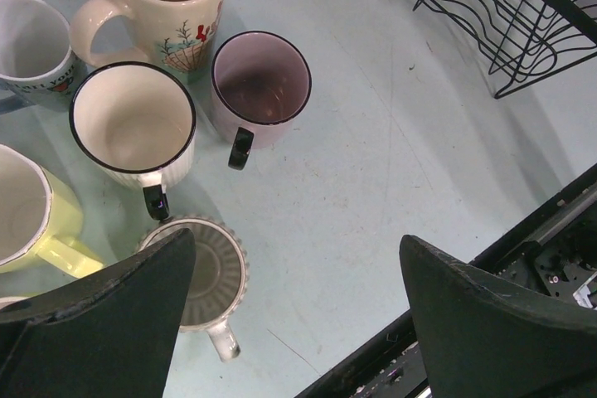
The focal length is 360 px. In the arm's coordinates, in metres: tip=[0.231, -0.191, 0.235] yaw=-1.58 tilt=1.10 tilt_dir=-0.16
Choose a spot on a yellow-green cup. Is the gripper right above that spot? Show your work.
Yellow-green cup: at (12, 207)
Spot straight below the gripper: (247, 257)
Error right in the picture ≈ -0.194 m
Error up in the picture ≈ 0.043 m
Picture right, in the arm's axes = (cos(yaw), sin(yaw)) = (cos(-1.58), sin(-1.58)) = (-0.009, -1.000)
Picture up, in the arm's axes = (-sin(yaw), cos(yaw)) = (1.000, -0.009)
Move = error right × picture right + error up × picture up = -0.194 × (-0.009, -1.000) + 0.043 × (1.000, -0.009) = (0.045, 0.194) m
New position = tip + move = (0.231, -0.191) + (0.045, 0.194) = (0.276, 0.003) m
Distance to move = √(0.045² + 0.194²) = 0.199 m
Lined up (within 0.02 m)? 0.199 ≥ 0.02, so no
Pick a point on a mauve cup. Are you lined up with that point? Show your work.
Mauve cup: at (262, 79)
Spot straight below the gripper: (247, 257)
Error right in the picture ≈ 0.018 m
Error up in the picture ≈ 0.187 m
Picture right, in the arm's axes = (cos(yaw), sin(yaw)) = (cos(-1.58), sin(-1.58)) = (-0.009, -1.000)
Picture up, in the arm's axes = (-sin(yaw), cos(yaw)) = (1.000, -0.009)
Move = error right × picture right + error up × picture up = 0.018 × (-0.009, -1.000) + 0.187 × (1.000, -0.009) = (0.187, -0.020) m
New position = tip + move = (0.231, -0.191) + (0.187, -0.020) = (0.418, -0.211) m
Distance to move = √(0.187² + (-0.020)²) = 0.188 m
Lined up (within 0.02 m)? 0.188 ≥ 0.02, so no
